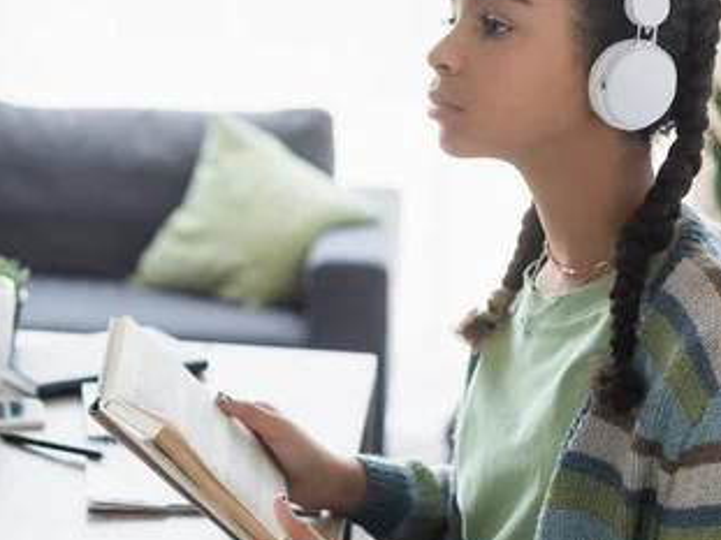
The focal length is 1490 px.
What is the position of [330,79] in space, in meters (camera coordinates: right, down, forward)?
(-0.08, -0.51, 4.00)

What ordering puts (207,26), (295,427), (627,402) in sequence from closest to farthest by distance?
(627,402)
(295,427)
(207,26)

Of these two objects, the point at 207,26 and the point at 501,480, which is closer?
the point at 501,480

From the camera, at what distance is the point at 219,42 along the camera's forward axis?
3.98m

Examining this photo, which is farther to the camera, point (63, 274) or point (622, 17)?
point (63, 274)

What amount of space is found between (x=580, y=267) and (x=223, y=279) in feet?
6.62

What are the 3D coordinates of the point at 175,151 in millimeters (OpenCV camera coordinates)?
(-441, -281, 3532)

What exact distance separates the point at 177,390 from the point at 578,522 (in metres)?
0.37

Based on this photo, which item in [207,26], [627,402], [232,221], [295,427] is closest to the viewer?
[627,402]

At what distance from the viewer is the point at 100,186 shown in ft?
11.5

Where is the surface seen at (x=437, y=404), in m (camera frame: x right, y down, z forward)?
(0.20, 0.35, 3.92)

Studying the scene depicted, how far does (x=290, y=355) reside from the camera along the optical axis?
76.0 inches

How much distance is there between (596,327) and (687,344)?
0.48 ft

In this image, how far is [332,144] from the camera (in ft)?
11.8

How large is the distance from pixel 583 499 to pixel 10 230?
257 cm

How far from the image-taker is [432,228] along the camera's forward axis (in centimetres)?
406

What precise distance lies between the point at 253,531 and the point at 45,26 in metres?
3.06

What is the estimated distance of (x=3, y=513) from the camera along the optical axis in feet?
4.39

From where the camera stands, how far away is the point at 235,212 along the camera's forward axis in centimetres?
332

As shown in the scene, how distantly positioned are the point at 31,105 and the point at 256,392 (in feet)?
6.88

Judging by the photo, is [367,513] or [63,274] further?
[63,274]

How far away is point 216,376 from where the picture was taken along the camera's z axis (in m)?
1.82

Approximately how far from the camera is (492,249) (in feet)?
13.4
